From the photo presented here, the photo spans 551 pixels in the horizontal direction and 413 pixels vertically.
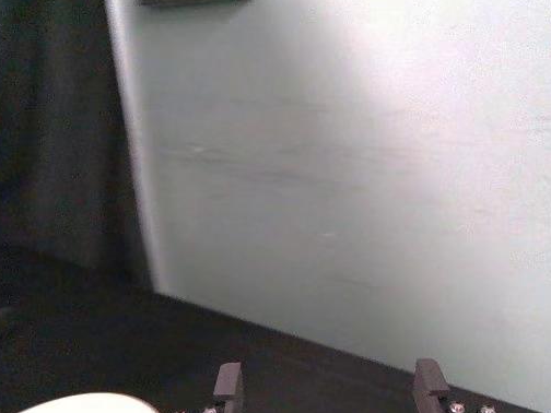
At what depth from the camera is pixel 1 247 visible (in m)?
0.864

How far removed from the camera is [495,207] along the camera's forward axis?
2.182 feet

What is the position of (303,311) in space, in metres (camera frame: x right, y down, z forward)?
(0.060, 0.223, 0.904)

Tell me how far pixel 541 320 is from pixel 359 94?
480mm

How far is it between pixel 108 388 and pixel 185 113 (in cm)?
62.1

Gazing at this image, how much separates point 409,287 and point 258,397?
1.361 ft

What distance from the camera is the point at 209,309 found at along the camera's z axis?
0.620 metres

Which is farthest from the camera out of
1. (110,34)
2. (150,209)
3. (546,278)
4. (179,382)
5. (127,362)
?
(150,209)

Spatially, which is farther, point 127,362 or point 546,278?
point 546,278

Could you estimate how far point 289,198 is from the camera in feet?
2.811

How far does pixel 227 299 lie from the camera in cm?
101.0

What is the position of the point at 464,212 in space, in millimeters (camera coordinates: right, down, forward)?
(310, 10, 691)

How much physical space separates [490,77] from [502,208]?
20.2cm

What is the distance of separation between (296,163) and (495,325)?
45.5 cm

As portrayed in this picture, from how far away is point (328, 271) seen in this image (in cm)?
84.8

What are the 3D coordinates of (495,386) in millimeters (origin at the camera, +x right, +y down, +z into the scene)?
(389, 318, 727)

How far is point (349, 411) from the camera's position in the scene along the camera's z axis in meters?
0.427

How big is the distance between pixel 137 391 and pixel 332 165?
49.9 cm

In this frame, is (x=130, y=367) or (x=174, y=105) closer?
(x=130, y=367)

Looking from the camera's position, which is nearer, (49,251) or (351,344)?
(351,344)

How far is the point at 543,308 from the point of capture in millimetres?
660

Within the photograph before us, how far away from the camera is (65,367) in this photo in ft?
1.639

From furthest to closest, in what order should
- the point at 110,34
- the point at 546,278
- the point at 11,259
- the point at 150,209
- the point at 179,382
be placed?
the point at 150,209 → the point at 110,34 → the point at 11,259 → the point at 546,278 → the point at 179,382
